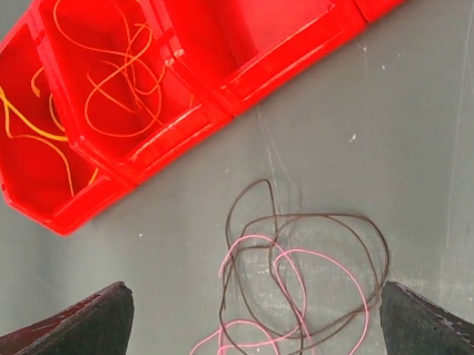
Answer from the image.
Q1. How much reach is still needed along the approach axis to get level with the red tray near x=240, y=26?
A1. approx. 29.4 cm

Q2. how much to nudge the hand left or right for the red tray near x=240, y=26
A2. left by 1.8 cm

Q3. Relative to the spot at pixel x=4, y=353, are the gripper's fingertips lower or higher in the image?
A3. higher

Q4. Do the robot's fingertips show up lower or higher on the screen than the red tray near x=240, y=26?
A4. lower

